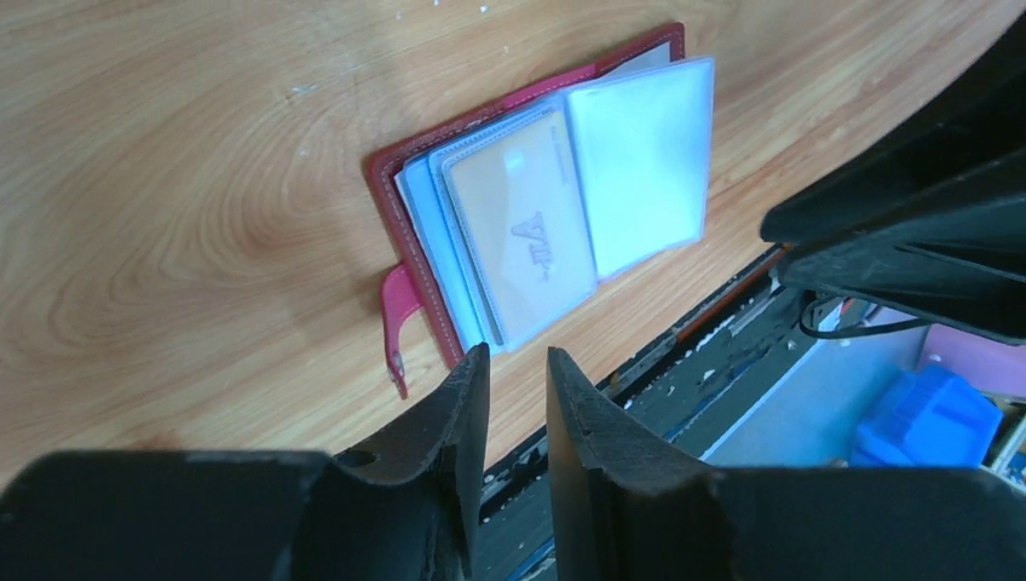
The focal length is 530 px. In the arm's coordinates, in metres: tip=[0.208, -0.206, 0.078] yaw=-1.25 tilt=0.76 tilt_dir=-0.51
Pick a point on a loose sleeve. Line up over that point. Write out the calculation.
Loose sleeve: at (639, 164)
Spot straight below the gripper: (417, 283)
Offset right in the picture ~ 0.105 m
Offset up in the picture ~ 0.038 m
Picture right, in the arm's axes = (cos(yaw), sin(yaw)) = (cos(-1.25), sin(-1.25)) = (0.315, -0.949)
Picture up, in the arm's axes = (-sin(yaw), cos(yaw)) = (0.949, 0.315)
Move = offset right * picture right + offset up * picture up = 0.105 * (0.315, -0.949) + 0.038 * (0.949, 0.315) = (0.069, -0.088) m
Goal = tip + move = (0.208, -0.206) + (0.069, -0.088) = (0.277, -0.294) m
Length of the move = sqrt(0.069**2 + (-0.088)**2) = 0.112 m
Already lined up (within 0.02 m)? 0.112 >= 0.02, so no
